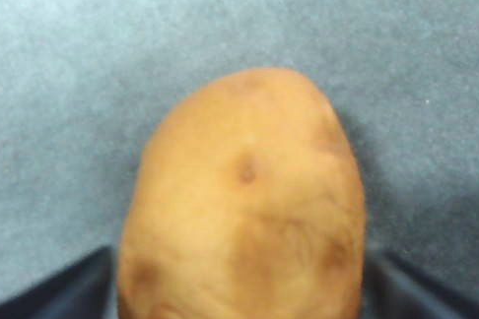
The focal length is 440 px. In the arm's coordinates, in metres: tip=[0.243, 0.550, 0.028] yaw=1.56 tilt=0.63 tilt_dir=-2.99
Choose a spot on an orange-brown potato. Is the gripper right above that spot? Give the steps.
Orange-brown potato: pixel (239, 229)
Going straight down, the gripper lands at: (246, 255)
Gap right in the picture: about 0.004 m
Gap up in the picture: about 0.002 m
Picture right, in the arm's axes = (cos(yaw), sin(yaw)) = (cos(1.56), sin(1.56)) = (0.011, 1.000)
Picture up, in the arm's axes = (-sin(yaw), cos(yaw)) = (-1.000, 0.011)
Move = gap right * picture right + gap up * picture up = 0.004 * (0.011, 1.000) + 0.002 * (-1.000, 0.011) = (-0.002, 0.004) m
Target = tip + move = (0.243, 0.550) + (-0.002, 0.004) = (0.241, 0.554) m
Length of the move = sqrt((-0.002)^2 + 0.004^2) = 0.004 m
Lined up (within 0.02 m)? 0.004 < 0.02, so yes
